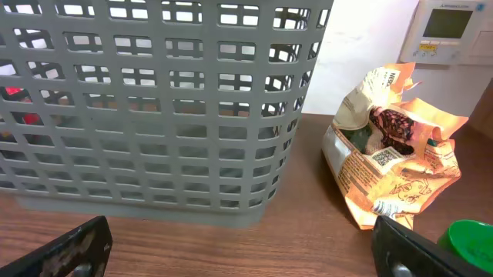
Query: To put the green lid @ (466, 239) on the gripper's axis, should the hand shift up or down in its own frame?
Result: Down.
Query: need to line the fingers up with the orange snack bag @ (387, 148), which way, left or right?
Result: Right.
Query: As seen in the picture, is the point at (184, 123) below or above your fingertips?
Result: Above.
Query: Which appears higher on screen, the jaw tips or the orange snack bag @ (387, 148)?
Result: The orange snack bag @ (387, 148).
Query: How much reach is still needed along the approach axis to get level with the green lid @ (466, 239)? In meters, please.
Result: About 0.083 m.
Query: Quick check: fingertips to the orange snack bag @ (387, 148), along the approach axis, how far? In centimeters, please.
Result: About 19.1 cm.
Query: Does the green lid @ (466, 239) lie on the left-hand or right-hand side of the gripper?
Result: Right.
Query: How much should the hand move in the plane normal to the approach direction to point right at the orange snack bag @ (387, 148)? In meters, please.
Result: 0.168 m right / 0.063 m down.
